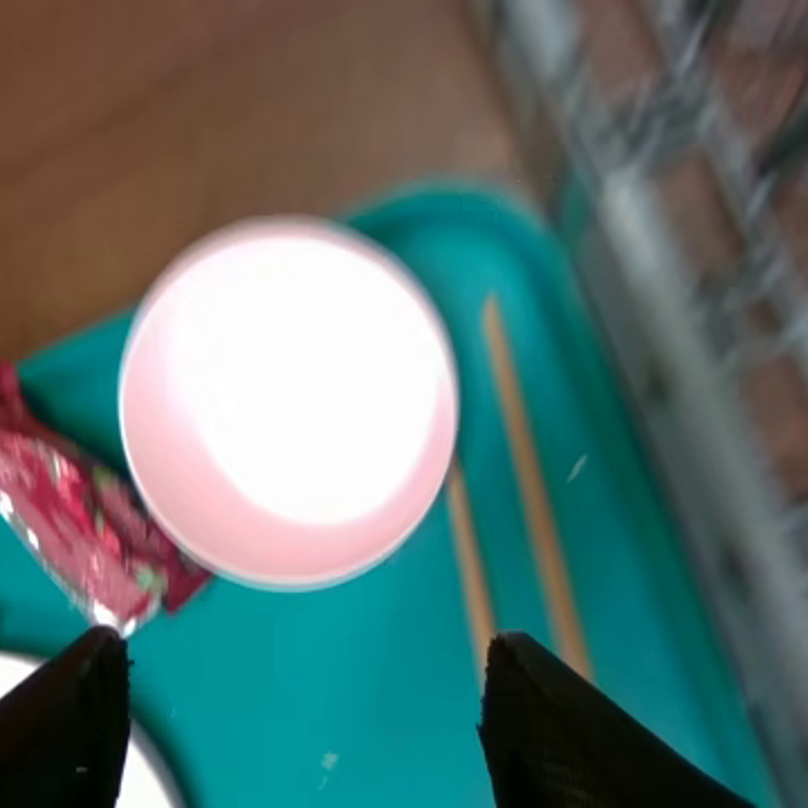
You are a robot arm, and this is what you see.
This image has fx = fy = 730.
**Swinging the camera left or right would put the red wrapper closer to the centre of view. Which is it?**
left

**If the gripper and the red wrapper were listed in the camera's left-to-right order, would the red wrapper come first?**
yes

